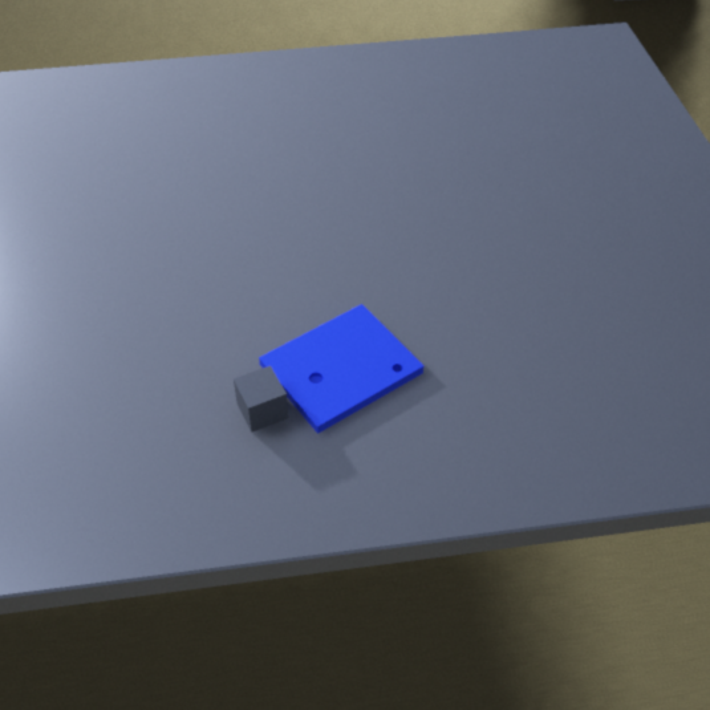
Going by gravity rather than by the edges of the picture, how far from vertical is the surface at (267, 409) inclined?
1°
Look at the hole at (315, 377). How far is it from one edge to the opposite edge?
1.3 centimeters
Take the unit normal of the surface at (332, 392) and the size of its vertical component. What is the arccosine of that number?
0°
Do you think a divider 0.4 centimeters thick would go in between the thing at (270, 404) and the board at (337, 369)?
yes
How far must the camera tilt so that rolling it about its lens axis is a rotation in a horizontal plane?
40°
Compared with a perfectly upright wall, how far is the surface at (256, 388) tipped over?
90°
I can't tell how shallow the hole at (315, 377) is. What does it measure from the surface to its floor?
0.5 centimeters
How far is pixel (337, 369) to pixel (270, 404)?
8.2 centimeters
